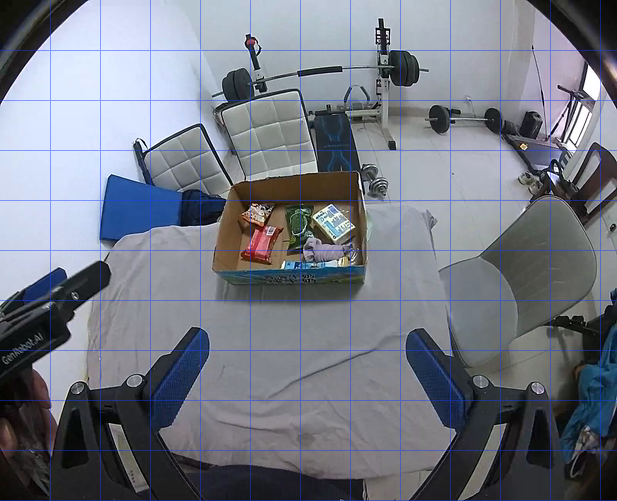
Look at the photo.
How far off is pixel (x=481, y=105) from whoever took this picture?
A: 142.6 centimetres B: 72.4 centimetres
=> A
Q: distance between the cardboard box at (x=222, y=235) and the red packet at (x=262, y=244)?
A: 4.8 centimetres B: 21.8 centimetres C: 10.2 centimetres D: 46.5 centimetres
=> C
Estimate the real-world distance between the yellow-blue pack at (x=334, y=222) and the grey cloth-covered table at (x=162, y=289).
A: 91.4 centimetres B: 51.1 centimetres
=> B
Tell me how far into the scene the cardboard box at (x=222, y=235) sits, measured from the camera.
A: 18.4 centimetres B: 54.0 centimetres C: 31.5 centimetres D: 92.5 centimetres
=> B
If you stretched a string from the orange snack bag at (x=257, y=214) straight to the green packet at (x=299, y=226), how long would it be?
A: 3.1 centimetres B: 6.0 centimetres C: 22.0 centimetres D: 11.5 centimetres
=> D
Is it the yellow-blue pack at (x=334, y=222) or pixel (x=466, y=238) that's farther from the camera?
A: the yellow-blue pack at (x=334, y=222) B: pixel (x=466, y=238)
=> B
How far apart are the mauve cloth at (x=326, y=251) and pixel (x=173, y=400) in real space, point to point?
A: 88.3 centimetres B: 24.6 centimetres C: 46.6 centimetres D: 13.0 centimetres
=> C
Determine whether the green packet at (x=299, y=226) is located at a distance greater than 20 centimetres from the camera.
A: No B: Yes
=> B
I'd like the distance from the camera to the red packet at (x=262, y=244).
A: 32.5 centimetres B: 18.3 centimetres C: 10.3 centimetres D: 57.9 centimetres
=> D
